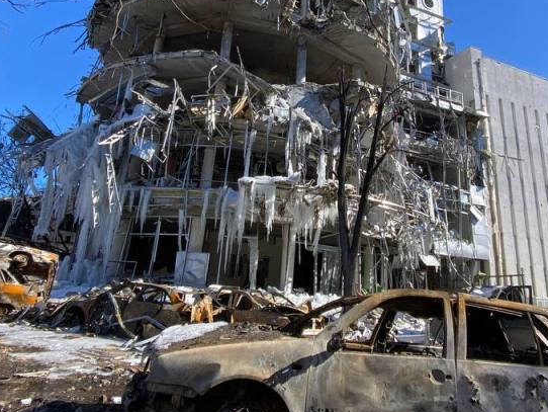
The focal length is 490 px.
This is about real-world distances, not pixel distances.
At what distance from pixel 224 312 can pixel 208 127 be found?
9.27 m

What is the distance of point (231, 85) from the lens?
22257mm

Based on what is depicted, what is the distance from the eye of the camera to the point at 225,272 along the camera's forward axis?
21724 mm

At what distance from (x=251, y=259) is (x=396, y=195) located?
687 centimetres

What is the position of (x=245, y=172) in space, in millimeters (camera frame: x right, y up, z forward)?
(-1089, 1381, 19294)

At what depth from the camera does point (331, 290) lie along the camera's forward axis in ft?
70.9

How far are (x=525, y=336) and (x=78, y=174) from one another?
61.3ft

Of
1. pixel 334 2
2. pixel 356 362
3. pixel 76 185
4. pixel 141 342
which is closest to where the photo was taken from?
pixel 356 362

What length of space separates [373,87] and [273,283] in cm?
1016

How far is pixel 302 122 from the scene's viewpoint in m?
20.3

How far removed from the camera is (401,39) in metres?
26.2

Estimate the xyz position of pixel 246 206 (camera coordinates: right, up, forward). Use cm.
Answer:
(-101, 8, 1885)

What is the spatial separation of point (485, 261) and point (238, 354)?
1026 inches

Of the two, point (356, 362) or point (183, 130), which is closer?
point (356, 362)

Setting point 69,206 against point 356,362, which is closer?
point 356,362

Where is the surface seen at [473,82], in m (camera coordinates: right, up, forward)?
(12.88, 7.97, 29.96)

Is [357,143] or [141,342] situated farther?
[357,143]

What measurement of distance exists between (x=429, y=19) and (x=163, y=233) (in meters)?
25.2

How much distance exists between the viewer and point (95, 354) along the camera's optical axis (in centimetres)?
925

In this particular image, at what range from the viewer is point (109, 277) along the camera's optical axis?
20.1 meters

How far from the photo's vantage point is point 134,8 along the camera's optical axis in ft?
74.8

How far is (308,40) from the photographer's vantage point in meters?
23.7

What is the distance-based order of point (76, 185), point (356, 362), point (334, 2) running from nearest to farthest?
1. point (356, 362)
2. point (76, 185)
3. point (334, 2)
